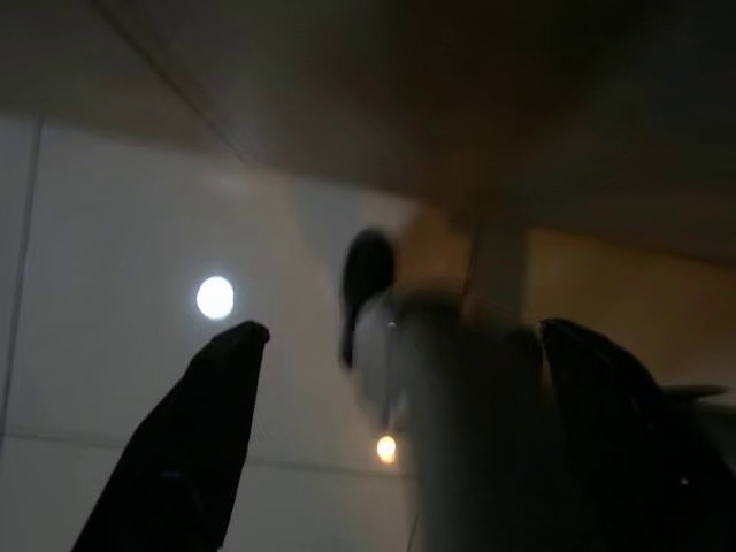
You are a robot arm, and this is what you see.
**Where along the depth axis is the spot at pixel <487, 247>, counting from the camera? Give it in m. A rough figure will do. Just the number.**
0.63

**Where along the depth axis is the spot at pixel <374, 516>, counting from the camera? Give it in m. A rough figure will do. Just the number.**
0.66

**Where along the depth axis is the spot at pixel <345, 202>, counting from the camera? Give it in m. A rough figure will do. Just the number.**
0.61

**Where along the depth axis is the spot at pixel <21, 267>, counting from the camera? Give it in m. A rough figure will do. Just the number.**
0.58

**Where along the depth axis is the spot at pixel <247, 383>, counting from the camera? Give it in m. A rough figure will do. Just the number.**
0.10

